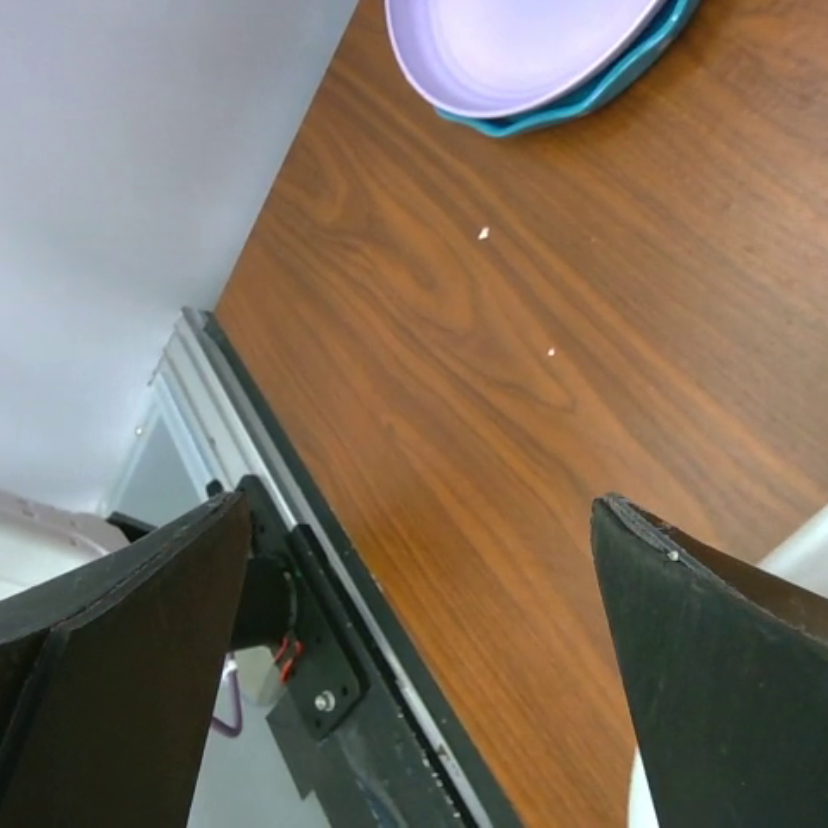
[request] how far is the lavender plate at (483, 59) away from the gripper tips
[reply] 32.3 centimetres in a straight line.
